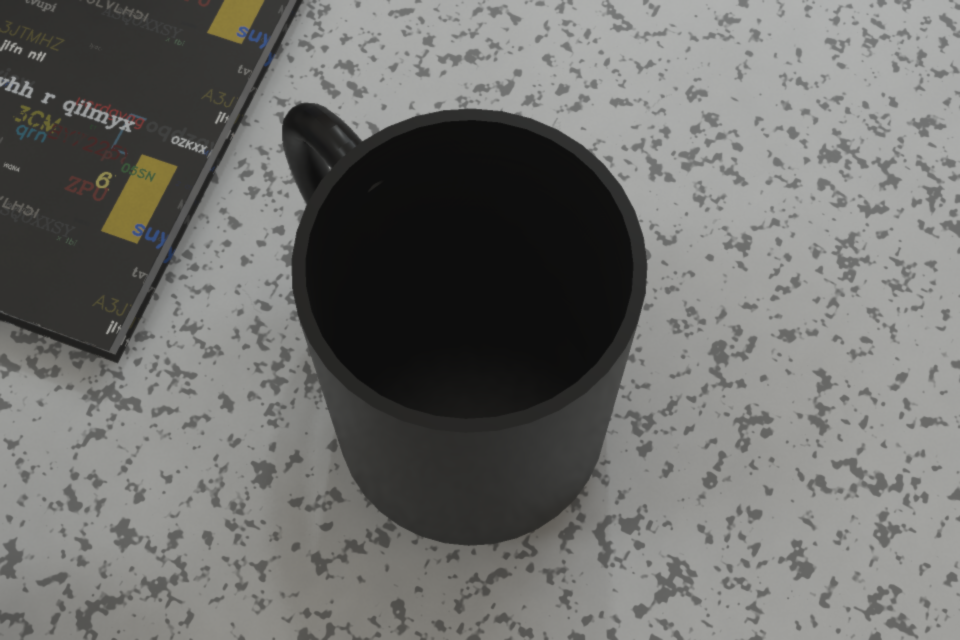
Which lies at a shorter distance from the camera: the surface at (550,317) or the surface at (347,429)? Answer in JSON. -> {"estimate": "surface at (347,429)"}
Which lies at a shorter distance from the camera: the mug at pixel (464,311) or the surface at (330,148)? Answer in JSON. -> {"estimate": "surface at (330,148)"}
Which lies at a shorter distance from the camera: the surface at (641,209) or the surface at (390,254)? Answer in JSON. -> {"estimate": "surface at (390,254)"}
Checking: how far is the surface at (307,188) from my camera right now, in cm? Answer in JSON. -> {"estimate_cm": 36.3}
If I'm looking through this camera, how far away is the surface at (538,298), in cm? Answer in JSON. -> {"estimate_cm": 38.5}
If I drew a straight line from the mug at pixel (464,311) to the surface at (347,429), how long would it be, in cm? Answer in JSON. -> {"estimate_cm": 8.5}
